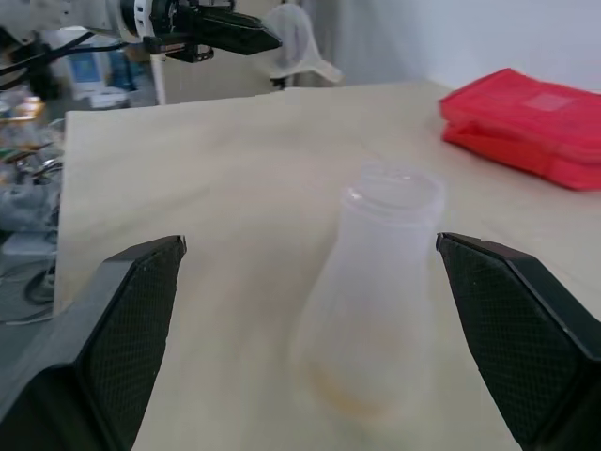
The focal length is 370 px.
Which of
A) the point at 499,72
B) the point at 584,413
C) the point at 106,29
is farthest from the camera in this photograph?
the point at 499,72

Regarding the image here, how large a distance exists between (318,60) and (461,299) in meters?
0.331

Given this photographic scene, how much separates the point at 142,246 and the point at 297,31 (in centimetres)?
31.5

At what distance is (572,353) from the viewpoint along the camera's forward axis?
5.7 cm

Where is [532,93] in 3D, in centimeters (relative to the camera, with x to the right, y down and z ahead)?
(36.7, -20.6, 56.7)

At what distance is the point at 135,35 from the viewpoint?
1.059ft

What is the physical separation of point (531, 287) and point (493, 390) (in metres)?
0.025

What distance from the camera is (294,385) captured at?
0.227 meters

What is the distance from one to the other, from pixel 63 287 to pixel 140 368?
284 mm

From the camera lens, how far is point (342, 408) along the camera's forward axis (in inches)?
8.42

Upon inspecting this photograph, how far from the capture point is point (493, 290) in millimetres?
76

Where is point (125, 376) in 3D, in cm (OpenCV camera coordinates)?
(-3.0, 2.7, 6.6)

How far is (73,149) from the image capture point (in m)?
0.557

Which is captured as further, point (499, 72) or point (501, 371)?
point (499, 72)

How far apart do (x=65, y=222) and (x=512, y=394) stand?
43.1cm

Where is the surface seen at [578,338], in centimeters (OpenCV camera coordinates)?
(4.4, 1.7, 5.7)

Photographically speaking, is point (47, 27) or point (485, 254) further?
point (47, 27)

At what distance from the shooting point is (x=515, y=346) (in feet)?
0.227

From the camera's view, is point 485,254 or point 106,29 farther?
point 106,29

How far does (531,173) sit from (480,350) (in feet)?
1.689

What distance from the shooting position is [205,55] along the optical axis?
358mm

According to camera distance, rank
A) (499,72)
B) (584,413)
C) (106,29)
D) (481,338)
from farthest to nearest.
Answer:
(499,72), (106,29), (481,338), (584,413)

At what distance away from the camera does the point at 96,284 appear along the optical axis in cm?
6.9
